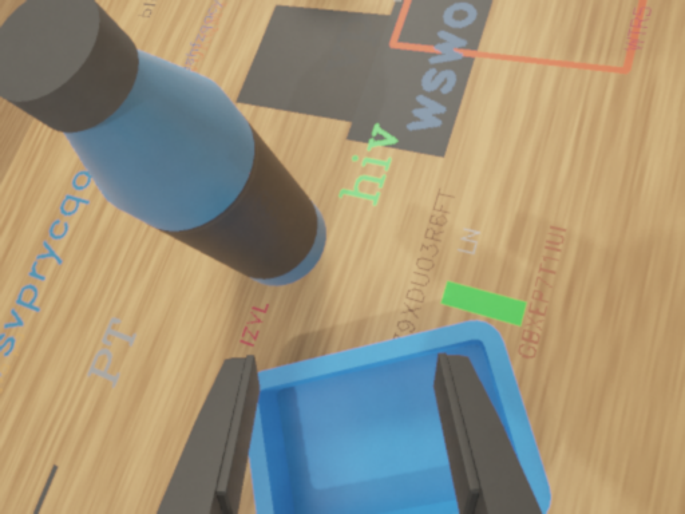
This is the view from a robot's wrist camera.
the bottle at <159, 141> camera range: 0.12 m
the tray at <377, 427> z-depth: 0.20 m
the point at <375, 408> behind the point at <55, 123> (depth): 0.09 m
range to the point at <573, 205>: 0.20 m
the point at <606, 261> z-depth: 0.19 m
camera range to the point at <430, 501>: 0.18 m
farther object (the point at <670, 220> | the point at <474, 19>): the point at <474, 19>
